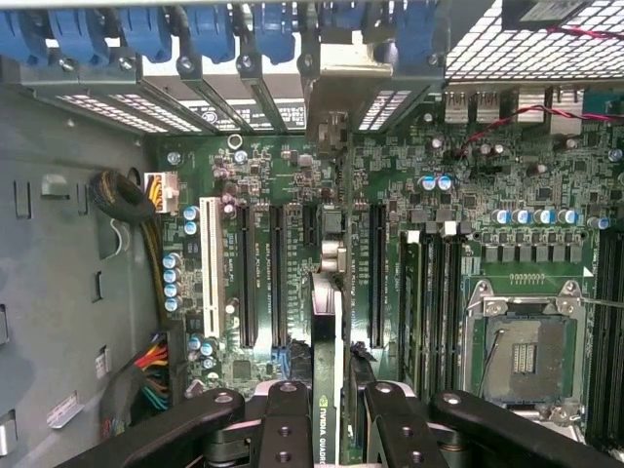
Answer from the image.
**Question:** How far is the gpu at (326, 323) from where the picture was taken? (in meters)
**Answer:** 0.131 m

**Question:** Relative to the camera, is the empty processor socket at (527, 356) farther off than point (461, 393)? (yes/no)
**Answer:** yes

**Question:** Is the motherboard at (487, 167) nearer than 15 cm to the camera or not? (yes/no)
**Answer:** no

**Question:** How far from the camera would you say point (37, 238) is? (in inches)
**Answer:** 5.8 in

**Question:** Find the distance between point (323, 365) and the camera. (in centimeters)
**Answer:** 13.0 cm

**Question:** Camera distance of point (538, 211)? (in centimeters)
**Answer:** 23.3 cm

